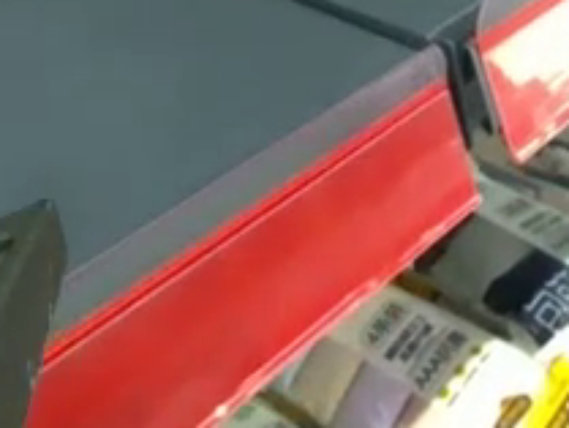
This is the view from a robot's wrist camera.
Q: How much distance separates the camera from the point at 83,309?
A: 0.193 metres
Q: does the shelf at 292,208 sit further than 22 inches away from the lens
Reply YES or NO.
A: NO
